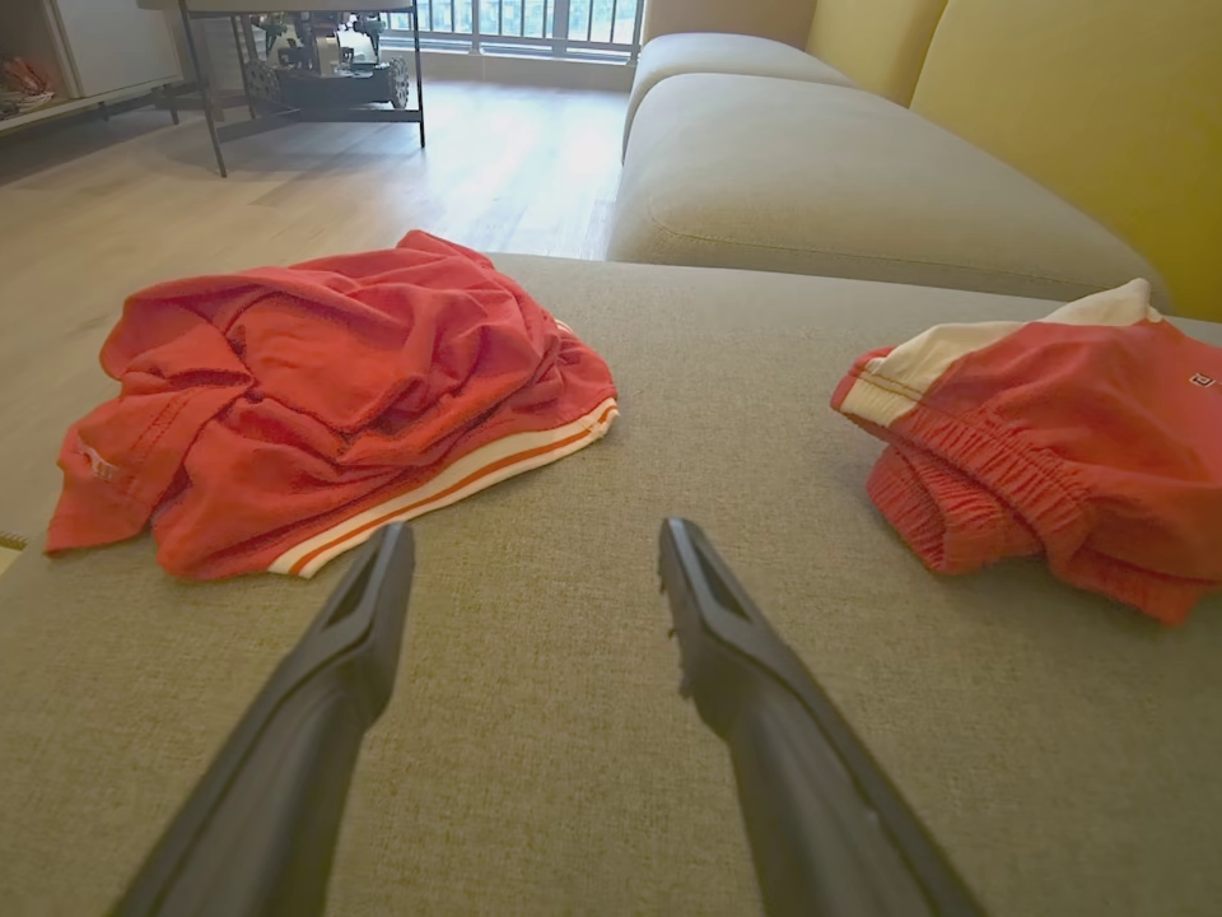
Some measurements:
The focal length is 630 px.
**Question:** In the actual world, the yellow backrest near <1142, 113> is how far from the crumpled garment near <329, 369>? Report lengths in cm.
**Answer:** It comes to 93.9 cm.

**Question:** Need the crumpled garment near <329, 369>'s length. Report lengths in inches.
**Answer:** 8.9 in end to end.

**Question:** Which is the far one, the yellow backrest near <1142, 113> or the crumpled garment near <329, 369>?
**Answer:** The farther one is the yellow backrest.

